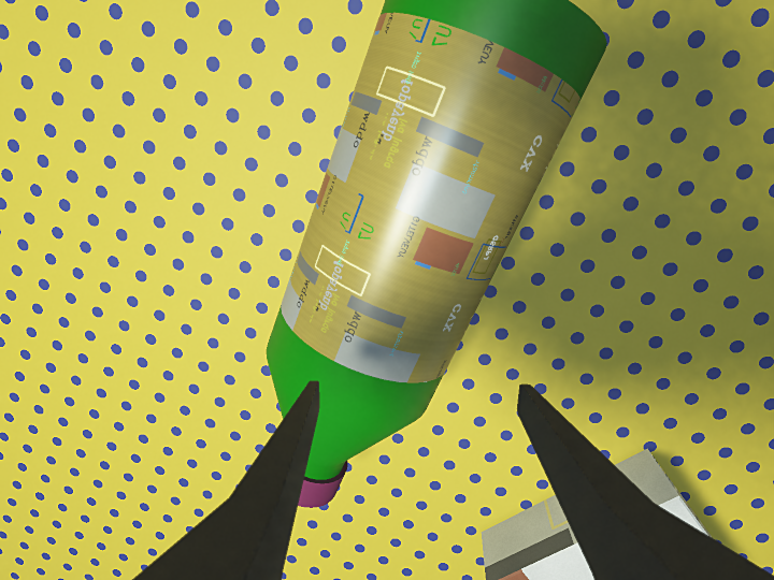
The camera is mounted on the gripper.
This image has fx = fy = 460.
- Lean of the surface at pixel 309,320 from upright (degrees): 57
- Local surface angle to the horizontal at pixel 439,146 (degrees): 2
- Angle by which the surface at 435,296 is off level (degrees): 27
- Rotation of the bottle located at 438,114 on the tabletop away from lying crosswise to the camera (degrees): 68
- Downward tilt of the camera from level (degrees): 72
